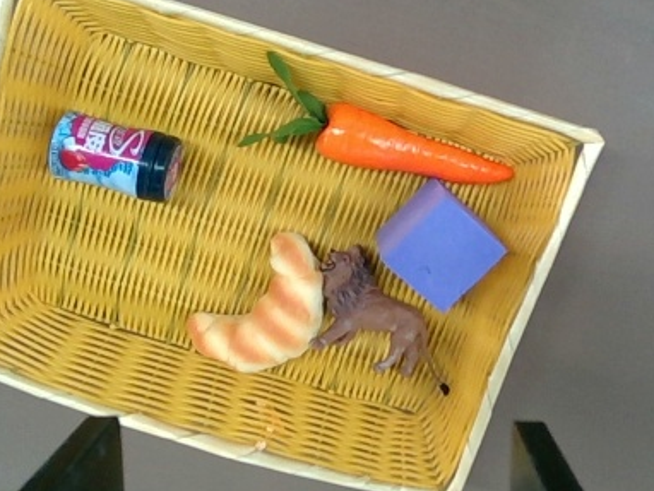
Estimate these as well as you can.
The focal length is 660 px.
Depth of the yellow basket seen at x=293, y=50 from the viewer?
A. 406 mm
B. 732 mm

A

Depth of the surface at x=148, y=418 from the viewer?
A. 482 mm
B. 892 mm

A

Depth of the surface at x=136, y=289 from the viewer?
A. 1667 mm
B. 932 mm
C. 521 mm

C

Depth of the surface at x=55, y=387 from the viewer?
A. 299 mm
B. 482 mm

B

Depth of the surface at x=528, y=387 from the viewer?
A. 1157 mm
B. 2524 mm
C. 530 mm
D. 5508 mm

C

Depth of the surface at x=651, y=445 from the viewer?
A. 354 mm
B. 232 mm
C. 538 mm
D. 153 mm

C

